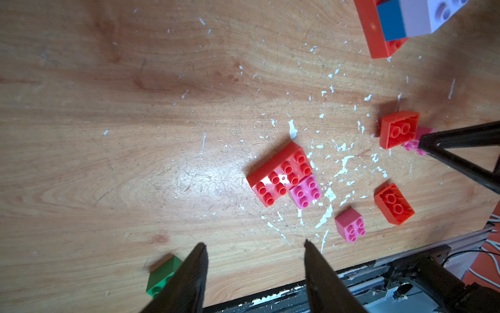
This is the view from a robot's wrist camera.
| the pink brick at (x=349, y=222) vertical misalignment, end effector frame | Down: 103 mm. |
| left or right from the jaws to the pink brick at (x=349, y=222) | Right. |
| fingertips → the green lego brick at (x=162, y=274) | 141 mm. |
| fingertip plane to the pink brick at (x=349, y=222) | 112 mm. |
